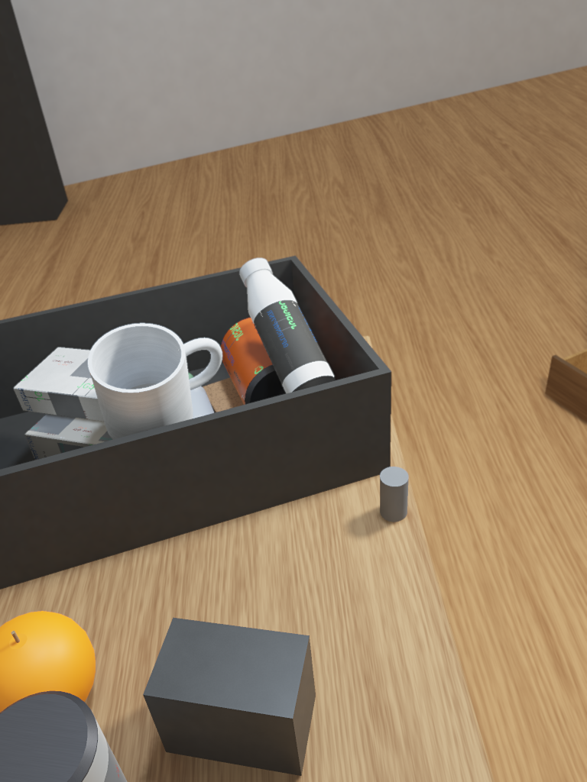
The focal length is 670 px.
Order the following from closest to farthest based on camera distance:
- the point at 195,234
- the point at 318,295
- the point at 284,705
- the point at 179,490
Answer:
1. the point at 284,705
2. the point at 179,490
3. the point at 318,295
4. the point at 195,234

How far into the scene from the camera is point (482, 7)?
12.773 feet

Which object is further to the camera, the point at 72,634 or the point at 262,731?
the point at 72,634

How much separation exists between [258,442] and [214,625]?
174 millimetres

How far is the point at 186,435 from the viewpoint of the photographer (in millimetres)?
547

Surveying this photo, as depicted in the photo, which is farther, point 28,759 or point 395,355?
point 395,355

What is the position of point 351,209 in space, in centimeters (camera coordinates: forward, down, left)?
(278.6, -75.8, -24.1)

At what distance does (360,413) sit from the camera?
1.957ft

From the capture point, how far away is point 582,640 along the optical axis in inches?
45.55

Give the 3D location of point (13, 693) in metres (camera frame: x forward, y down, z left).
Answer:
(0.427, 0.194, 0.179)

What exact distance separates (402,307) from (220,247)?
83.9 centimetres

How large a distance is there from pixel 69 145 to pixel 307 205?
1.268 metres

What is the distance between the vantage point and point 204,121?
3475 millimetres

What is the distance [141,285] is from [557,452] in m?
1.517

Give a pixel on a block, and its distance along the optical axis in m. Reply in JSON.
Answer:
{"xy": [234, 695], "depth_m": 0.404}

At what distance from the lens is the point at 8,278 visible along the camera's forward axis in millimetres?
2507

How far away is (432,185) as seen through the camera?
2931 mm

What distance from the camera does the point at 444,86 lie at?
4.045 meters

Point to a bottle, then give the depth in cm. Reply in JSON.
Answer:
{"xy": [283, 329], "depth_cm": 60.4}
